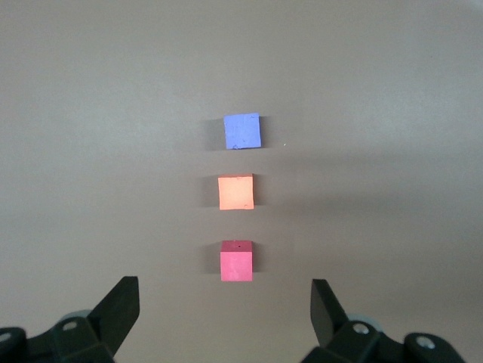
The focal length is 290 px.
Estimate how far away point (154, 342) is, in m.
0.64
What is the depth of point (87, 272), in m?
0.62
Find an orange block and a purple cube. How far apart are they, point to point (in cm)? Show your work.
Orange block: at (235, 192), depth ≈ 53.1 cm
Purple cube: at (242, 131), depth ≈ 51.8 cm
Offset across the image ≈ 10.8 cm
Depth offset = 53.1 − 51.8 = 1.3 cm
Total distance = √(offset across the image² + depth offset²) = √(10.8² + 1.3²) = 10.9 cm
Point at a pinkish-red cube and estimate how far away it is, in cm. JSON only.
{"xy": [236, 262], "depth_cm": 55.5}
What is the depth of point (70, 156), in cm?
58.1
